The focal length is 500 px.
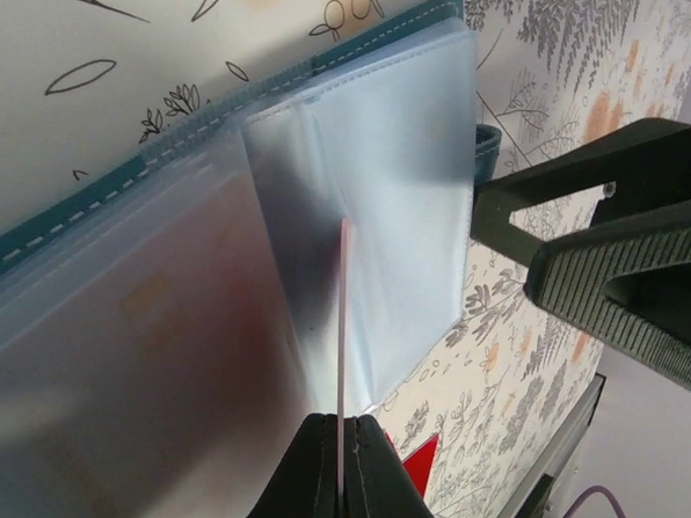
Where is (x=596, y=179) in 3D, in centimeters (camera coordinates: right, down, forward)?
(7.6, -2.4, 15.3)

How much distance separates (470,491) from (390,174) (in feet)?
0.884

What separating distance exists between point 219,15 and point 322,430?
0.071 meters

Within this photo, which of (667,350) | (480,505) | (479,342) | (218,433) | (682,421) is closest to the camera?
(218,433)

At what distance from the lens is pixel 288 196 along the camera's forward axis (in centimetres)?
9.8

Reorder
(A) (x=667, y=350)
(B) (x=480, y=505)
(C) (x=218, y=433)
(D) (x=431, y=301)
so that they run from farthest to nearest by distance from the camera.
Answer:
(B) (x=480, y=505) > (D) (x=431, y=301) > (A) (x=667, y=350) > (C) (x=218, y=433)

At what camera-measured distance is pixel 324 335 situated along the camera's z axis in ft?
0.403

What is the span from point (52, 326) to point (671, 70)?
0.477 meters

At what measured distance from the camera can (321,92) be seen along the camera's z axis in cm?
9.4

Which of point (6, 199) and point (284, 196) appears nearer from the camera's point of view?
point (6, 199)

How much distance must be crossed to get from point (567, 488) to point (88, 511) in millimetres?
817

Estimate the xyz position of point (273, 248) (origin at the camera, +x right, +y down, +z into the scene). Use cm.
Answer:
(-1.4, -0.2, 9.9)

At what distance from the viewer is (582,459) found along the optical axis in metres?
0.744

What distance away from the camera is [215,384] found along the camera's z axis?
94 millimetres

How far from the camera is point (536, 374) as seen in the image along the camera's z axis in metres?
0.361

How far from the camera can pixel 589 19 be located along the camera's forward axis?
222mm

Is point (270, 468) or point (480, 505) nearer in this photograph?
point (270, 468)

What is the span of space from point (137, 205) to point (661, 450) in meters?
0.789

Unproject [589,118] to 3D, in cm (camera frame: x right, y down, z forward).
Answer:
(13.0, -7.5, 27.0)

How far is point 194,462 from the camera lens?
9.3 centimetres

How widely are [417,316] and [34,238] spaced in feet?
0.363

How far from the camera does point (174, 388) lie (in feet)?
0.282

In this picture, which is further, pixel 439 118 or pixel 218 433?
pixel 439 118
